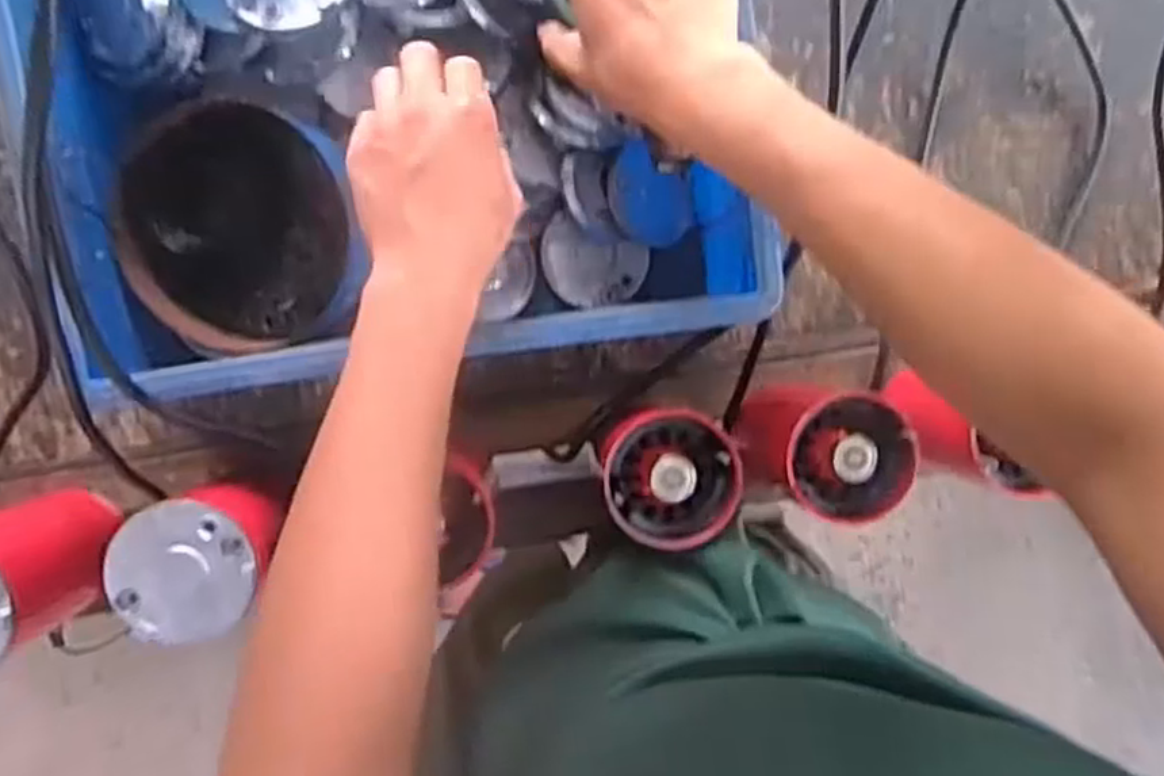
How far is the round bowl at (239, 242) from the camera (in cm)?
60.4
